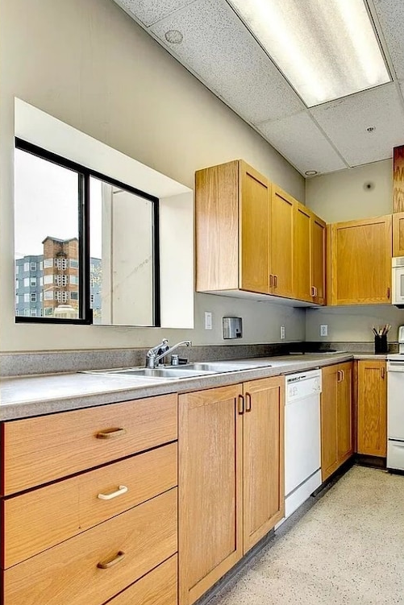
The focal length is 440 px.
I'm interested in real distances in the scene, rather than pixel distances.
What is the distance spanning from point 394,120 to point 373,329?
68.8 inches

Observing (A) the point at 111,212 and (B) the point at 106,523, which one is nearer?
(B) the point at 106,523

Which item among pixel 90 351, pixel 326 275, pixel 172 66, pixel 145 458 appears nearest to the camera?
pixel 145 458

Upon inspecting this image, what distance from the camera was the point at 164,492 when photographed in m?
1.42

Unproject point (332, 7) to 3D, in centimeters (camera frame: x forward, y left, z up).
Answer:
(217, -64, 144)

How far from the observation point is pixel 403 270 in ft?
11.3

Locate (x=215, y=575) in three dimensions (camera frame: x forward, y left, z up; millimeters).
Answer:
(1667, -54, -1059)

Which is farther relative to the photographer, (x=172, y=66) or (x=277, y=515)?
(x=172, y=66)

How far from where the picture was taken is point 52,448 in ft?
3.51

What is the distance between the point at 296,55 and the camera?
8.26 feet

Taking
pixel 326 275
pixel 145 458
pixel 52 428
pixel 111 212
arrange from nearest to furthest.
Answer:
1. pixel 52 428
2. pixel 145 458
3. pixel 111 212
4. pixel 326 275

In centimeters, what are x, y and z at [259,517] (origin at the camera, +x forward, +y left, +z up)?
(199, -27, -100)

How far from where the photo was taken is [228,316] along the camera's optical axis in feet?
9.95

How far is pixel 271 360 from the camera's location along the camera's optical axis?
2.80m

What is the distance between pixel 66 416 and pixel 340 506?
215 centimetres

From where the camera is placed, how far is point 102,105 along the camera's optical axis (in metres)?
2.07

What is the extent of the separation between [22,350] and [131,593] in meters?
0.91

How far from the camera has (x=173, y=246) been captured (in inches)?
106

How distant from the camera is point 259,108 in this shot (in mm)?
3098

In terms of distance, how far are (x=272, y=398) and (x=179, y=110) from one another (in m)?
1.72

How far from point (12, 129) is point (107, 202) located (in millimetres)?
1703

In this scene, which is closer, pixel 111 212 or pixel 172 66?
pixel 172 66

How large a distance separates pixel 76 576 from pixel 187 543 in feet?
1.67
